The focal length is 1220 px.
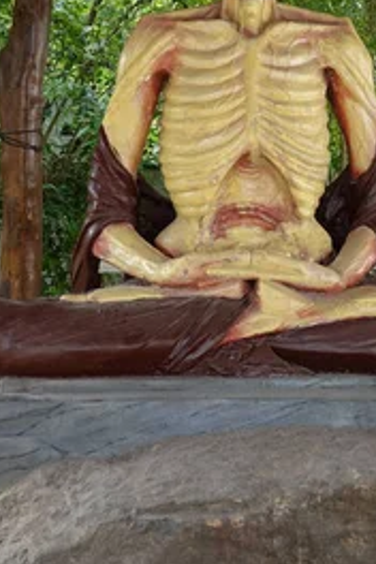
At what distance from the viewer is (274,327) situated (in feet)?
11.4

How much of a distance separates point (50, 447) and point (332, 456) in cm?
77

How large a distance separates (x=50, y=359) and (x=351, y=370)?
85 centimetres

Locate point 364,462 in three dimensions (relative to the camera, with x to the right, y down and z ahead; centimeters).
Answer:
(43, 44, 299)

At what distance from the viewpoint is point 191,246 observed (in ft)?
12.7

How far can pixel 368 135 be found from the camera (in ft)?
13.1

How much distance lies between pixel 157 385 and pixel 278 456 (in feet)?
1.52

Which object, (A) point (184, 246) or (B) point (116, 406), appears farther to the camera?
(A) point (184, 246)

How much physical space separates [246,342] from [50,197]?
15.2 ft

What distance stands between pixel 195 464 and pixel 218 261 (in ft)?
2.52

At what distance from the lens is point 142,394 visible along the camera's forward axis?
3347 millimetres

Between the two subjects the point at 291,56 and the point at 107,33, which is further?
the point at 107,33

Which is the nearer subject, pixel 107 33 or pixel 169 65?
pixel 169 65

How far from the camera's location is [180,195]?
395cm

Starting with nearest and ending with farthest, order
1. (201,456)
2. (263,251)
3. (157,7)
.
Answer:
(201,456) < (263,251) < (157,7)

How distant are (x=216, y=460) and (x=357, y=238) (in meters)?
1.01

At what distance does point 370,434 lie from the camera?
3214 millimetres

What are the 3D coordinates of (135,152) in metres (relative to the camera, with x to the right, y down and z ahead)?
(-0.17, -0.43, 4.02)

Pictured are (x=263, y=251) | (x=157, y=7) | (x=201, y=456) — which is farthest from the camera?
(x=157, y=7)

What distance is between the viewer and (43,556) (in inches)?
111

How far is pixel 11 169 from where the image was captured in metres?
5.61

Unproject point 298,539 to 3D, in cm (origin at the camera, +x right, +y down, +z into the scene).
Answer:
(25, 58, 282)

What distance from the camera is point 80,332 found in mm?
3411
